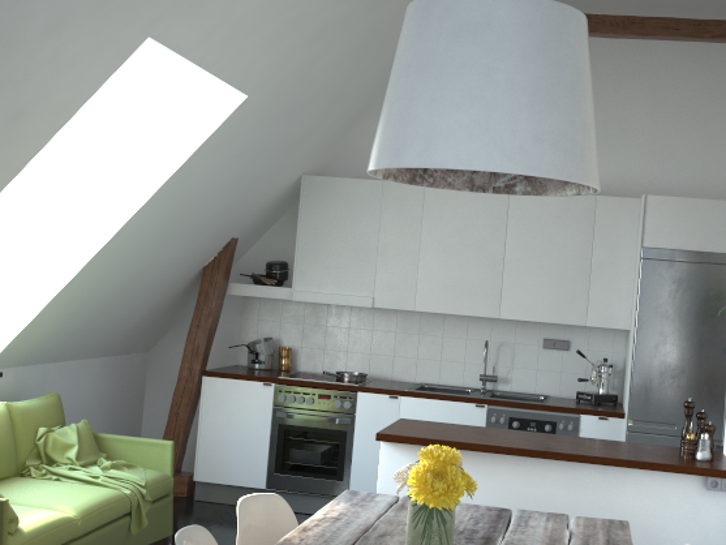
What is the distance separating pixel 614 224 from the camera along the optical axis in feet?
25.9

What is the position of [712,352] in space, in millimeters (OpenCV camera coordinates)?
(2266, 520, 7438)

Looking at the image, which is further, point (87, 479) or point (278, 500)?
point (87, 479)

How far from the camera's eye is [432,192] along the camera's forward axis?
321 inches

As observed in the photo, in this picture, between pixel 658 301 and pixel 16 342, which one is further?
pixel 658 301

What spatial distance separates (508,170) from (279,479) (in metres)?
5.28

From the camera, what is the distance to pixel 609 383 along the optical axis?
8320 millimetres

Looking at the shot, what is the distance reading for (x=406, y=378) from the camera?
8606mm

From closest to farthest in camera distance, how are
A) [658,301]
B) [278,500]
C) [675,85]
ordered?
[278,500] < [658,301] < [675,85]

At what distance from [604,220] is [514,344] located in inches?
46.4

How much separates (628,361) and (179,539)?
474cm

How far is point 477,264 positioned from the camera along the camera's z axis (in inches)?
318

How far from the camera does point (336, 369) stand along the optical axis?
28.6 feet

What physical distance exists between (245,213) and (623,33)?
290cm

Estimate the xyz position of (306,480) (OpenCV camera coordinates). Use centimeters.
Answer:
(-38, 143, 797)

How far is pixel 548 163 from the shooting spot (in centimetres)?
314

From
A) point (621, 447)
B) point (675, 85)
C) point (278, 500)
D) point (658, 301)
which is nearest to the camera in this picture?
point (278, 500)

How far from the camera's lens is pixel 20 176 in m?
6.57

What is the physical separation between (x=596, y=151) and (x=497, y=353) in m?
5.23

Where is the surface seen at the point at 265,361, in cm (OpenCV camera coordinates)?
(-72, 66, 860)

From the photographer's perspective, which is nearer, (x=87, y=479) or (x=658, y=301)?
(x=87, y=479)

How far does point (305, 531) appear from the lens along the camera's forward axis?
3.86 metres

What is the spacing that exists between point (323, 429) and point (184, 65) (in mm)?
3232
